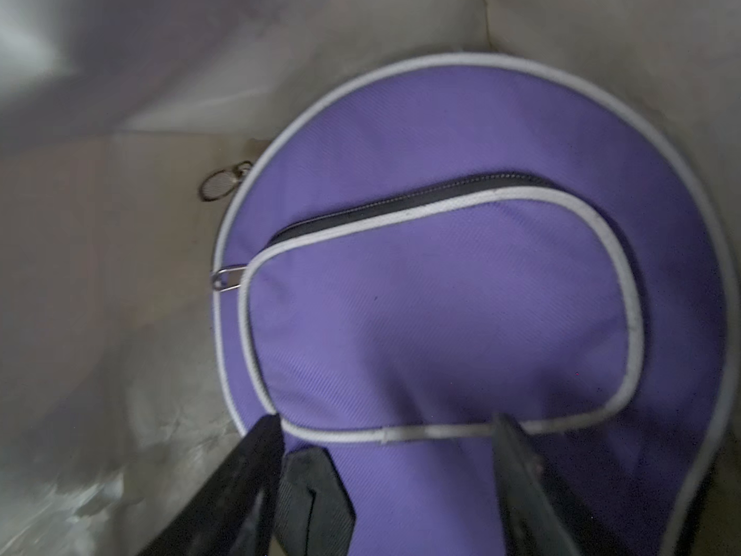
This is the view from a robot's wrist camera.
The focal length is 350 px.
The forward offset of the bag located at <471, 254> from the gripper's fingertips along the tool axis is 50 mm.
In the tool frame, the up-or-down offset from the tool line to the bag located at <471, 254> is 25 mm up.
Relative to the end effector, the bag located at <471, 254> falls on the right.
